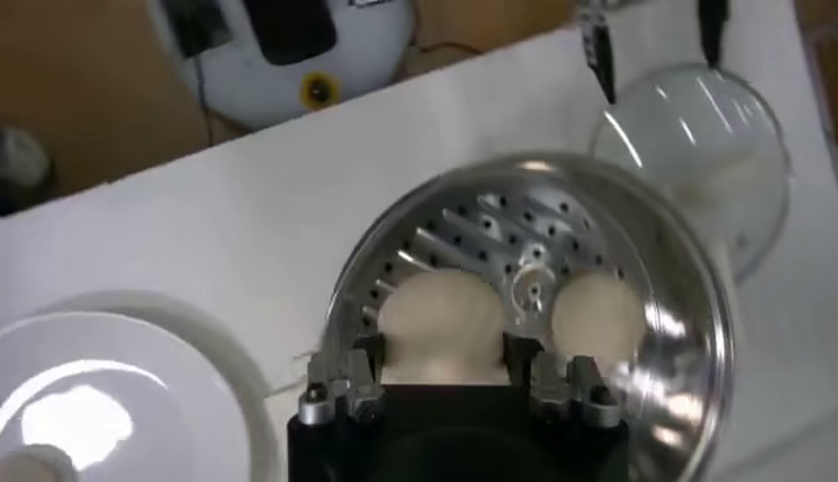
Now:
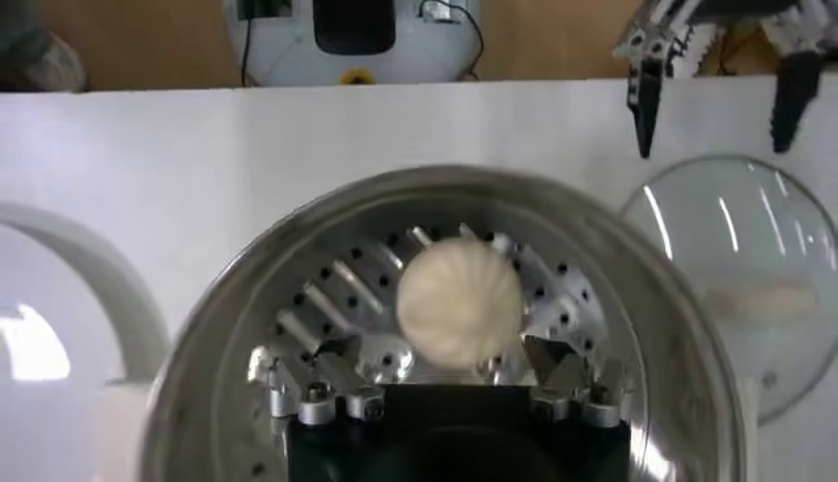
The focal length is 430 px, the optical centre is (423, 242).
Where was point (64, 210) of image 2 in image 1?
[139, 284]
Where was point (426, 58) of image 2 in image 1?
[370, 42]
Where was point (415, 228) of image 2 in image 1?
[445, 212]
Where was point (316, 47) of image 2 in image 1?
[267, 64]
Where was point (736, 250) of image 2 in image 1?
[693, 143]
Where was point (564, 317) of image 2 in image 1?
[576, 244]
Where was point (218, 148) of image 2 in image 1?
[246, 193]
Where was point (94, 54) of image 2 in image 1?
[49, 131]
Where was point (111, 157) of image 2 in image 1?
[161, 229]
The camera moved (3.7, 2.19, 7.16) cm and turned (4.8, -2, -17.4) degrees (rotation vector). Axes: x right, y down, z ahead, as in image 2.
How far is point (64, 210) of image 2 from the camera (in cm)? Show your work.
In image 1: (139, 284)
Lens distortion: small
Without the rotation = (139, 284) rotated by (-4.8, 2, 17.4) degrees = (154, 235)
Shift in x = 154 - 64 = 90 px
Pixels from centre = 154 - 423 = -269 px
Depth = (focal length * move right - pixels from centre * move ahead) / shift = (430 * 3.7 - (-269) * 7.16) / 90 = (1591 - (-1926.04)) / 90 = 3517.04 / 90 = 39.1 cm
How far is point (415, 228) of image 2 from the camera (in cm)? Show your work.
In image 1: (445, 212)
Lens distortion: small
Without the rotation = (445, 212) rotated by (-4.8, 2, 17.4) degrees = (462, 258)
Shift in x = 462 - 415 = 47 px
Pixels from centre = 462 - 423 = 39 px
Depth = (focal length * move right - pixels from centre * move ahead) / shift = (430 * 3.7 - 39 * 7.16) / 47 = (1591 - 279.24) / 47 = 1311.76 / 47 = 27.9 cm
